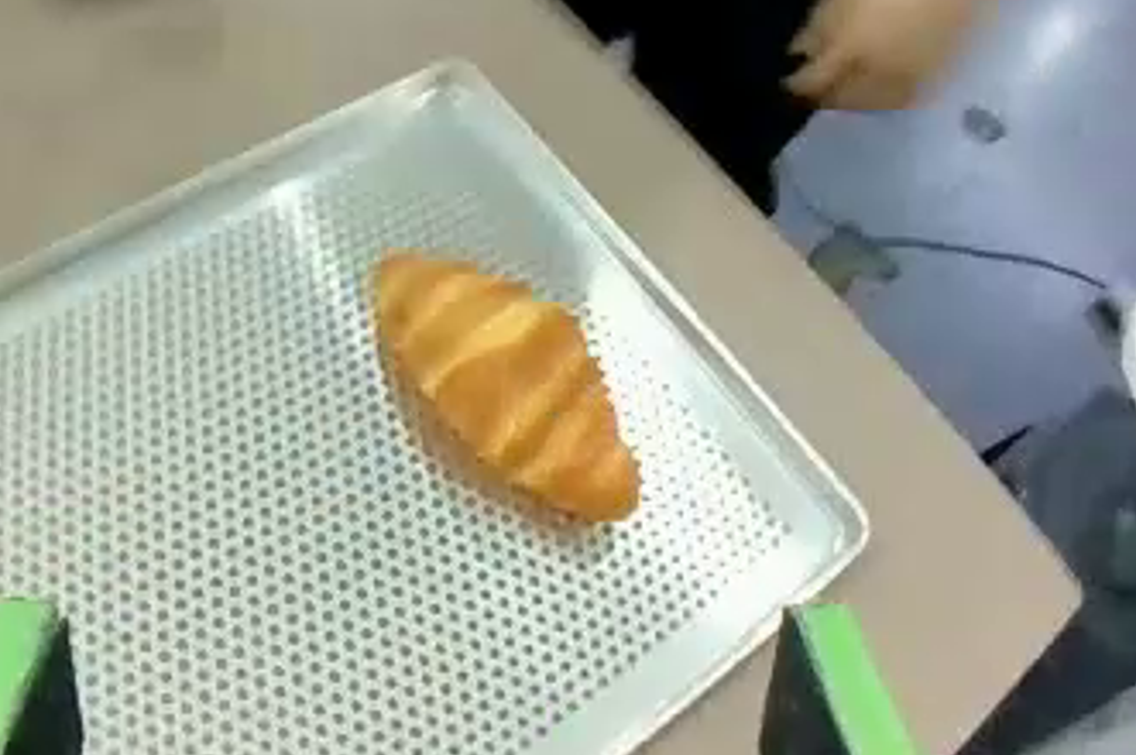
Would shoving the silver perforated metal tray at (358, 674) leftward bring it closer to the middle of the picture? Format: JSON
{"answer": "no"}
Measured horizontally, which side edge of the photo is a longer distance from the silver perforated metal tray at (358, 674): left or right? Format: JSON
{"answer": "right"}
